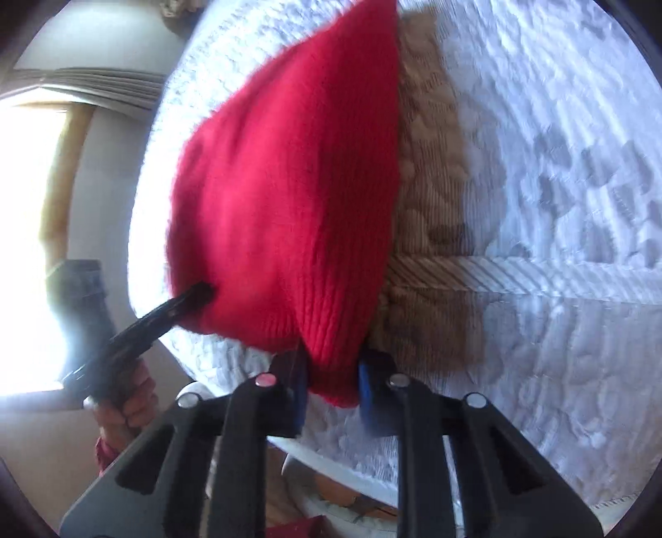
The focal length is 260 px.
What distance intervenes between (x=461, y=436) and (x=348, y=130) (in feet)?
0.444

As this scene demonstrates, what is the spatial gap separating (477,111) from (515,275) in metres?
0.093

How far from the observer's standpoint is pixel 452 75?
4.32 inches

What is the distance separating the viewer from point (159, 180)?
1.386ft

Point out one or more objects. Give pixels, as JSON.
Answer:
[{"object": "bright window", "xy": [29, 248]}]

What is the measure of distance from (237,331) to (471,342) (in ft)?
0.491

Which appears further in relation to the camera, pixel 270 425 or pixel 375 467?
pixel 375 467

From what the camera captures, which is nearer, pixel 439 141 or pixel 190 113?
pixel 439 141

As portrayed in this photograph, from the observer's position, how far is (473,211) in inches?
4.40

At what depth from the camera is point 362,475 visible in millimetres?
163

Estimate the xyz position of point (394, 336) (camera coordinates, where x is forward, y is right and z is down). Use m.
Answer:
(0.135, 0.035, 0.036)

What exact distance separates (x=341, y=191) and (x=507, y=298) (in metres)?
0.095

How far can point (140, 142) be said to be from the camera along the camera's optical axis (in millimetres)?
827

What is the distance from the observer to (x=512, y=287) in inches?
3.94

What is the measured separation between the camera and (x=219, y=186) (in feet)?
0.599

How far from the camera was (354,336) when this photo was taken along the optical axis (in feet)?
0.370

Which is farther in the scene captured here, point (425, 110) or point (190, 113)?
point (190, 113)

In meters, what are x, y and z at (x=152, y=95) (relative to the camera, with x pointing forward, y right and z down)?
(0.762, -0.860, -0.848)
